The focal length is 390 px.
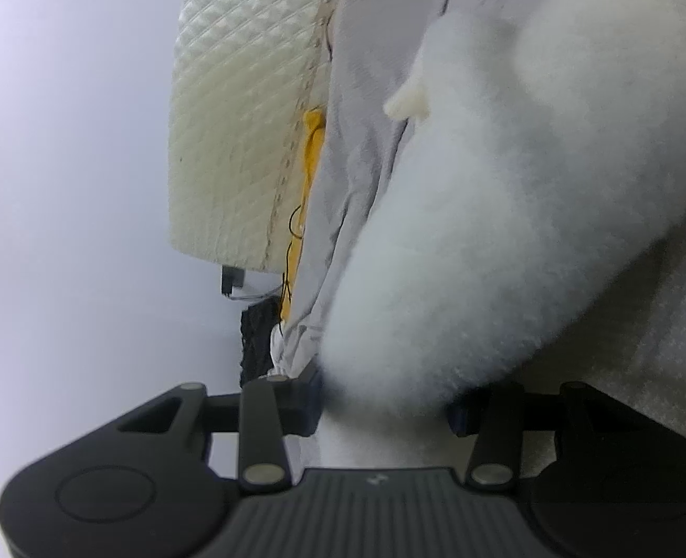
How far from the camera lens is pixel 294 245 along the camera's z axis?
1.193 metres

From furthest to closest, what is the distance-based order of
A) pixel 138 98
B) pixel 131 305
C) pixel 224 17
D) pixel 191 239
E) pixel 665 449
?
pixel 131 305 → pixel 191 239 → pixel 138 98 → pixel 224 17 → pixel 665 449

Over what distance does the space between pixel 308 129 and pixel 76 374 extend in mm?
1348

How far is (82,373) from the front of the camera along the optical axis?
52.20 inches

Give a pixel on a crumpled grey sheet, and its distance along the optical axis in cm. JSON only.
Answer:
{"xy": [357, 154], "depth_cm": 68.9}

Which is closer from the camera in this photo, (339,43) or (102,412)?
(339,43)

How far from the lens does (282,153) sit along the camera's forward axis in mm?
1043

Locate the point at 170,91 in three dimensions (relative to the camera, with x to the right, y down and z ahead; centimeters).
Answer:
(-51.8, -53.9, 95.6)

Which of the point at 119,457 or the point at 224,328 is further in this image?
the point at 224,328

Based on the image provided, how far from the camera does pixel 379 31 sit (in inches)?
21.14

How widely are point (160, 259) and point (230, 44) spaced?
2.830ft

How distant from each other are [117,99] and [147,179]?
0.982 ft

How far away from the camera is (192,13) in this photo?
2.488 feet

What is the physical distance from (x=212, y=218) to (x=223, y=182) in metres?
0.141

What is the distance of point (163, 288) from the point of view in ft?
4.858

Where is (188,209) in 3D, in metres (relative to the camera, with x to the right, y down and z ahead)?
(-0.502, -0.220, 1.169)

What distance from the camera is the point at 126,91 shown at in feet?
3.080

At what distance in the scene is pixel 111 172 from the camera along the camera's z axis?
112.2 cm
